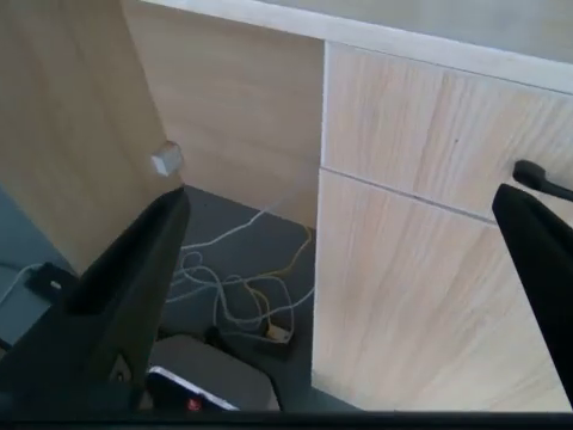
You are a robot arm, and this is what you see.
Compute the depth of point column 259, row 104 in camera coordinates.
1052 millimetres
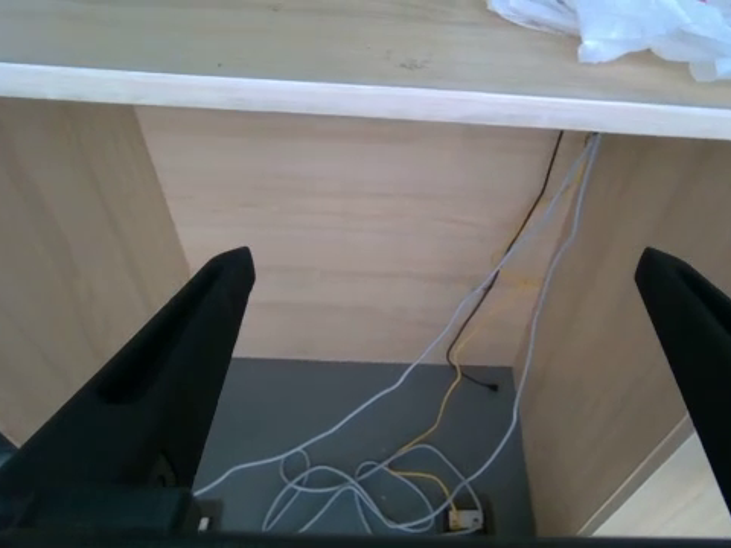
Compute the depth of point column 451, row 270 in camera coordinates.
1049 millimetres
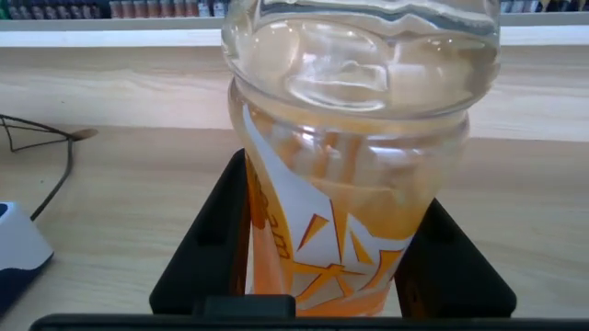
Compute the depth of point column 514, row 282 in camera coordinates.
265 millimetres
